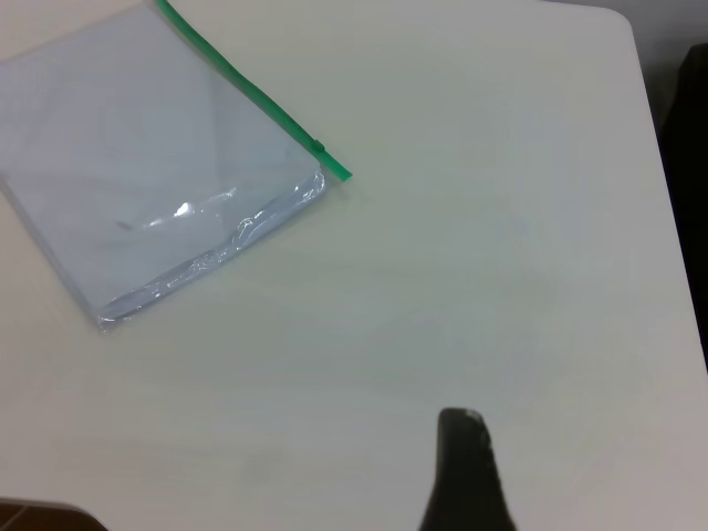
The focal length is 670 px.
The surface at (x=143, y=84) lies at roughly 22.2 inches from the camera.
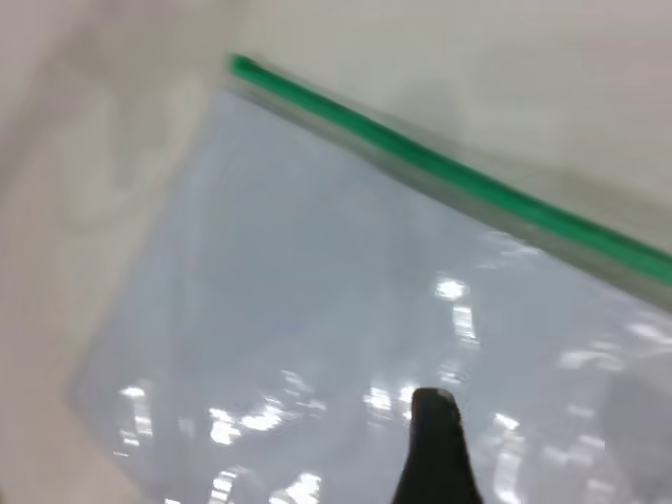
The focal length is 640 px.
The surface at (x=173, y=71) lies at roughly 13.9 inches from the camera.
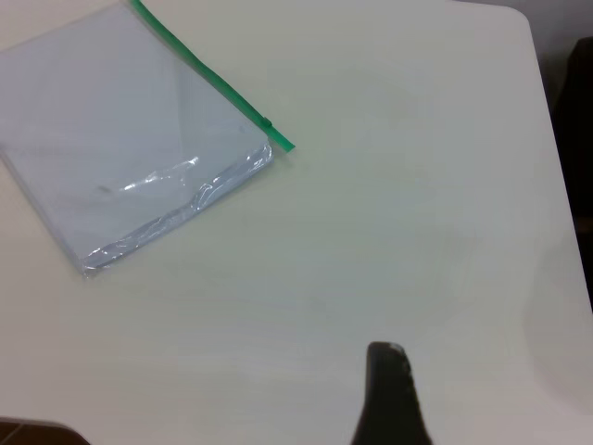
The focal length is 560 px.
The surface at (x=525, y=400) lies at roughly 16.8 inches from the camera.
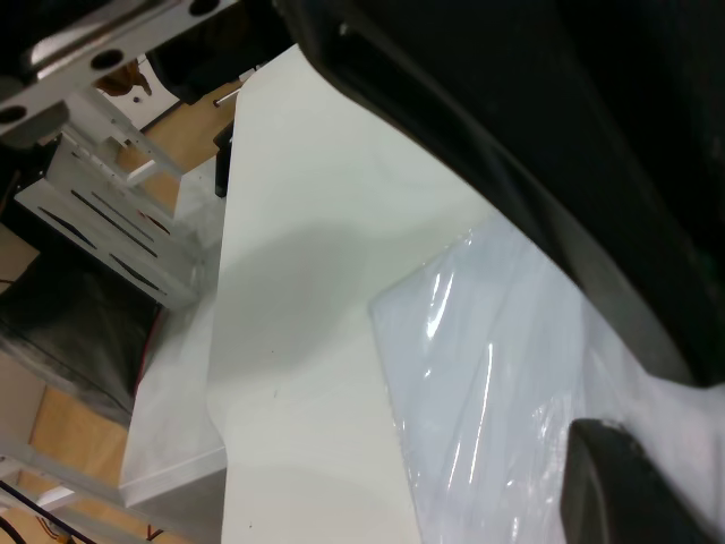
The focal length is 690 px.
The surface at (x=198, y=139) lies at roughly 106.9 inches from the camera.
